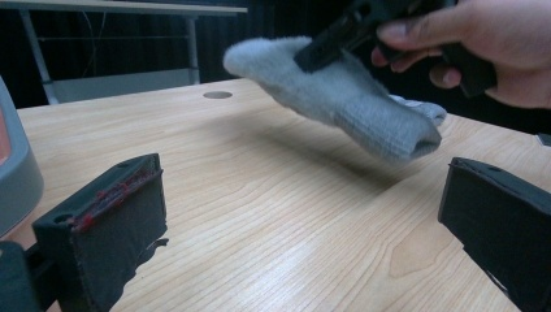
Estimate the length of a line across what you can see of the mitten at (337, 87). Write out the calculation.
Real span ≈ 6.8 cm
Edge pixels: (320, 121), (354, 57)
Span in pixels = √((354 − 320)² + (121 − 57)²) = 72 px
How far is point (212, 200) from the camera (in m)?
0.22
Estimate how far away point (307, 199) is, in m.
0.23
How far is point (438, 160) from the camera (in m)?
0.30
